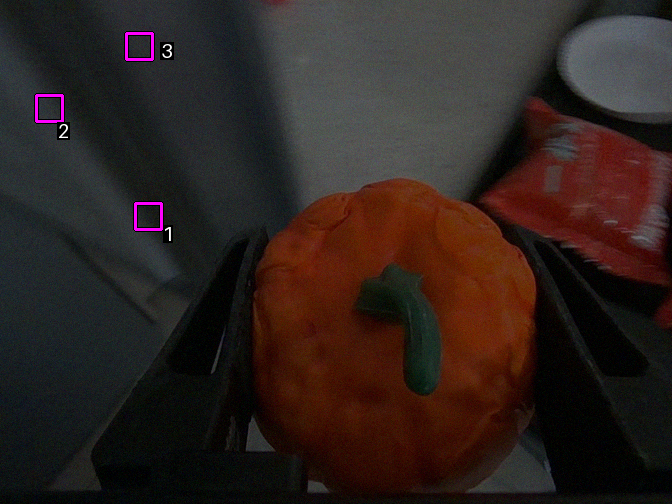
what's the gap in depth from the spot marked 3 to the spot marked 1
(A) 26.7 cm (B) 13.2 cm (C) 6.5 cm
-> C
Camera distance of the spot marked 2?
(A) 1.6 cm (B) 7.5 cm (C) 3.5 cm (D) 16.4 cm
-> D
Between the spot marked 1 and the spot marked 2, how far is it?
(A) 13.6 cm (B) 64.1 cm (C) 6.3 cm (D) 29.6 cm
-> C
